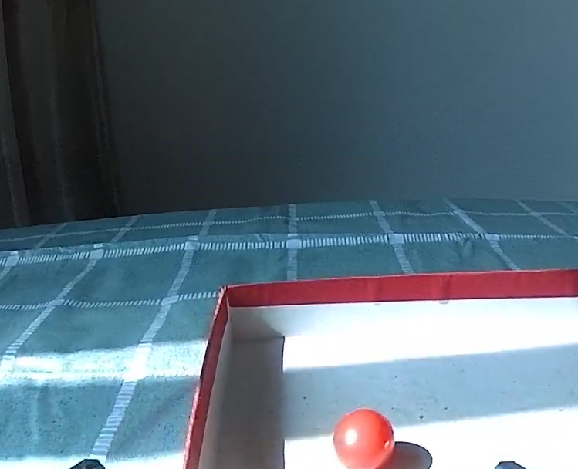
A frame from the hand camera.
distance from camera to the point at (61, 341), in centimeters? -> 35.4 cm
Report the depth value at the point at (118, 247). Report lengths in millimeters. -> 527 mm
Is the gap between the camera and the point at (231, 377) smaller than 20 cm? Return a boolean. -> false
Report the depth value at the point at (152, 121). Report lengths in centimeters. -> 131.3 cm
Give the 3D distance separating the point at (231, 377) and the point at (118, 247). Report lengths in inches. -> 10.5 in
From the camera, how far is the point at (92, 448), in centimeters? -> 24.9 cm
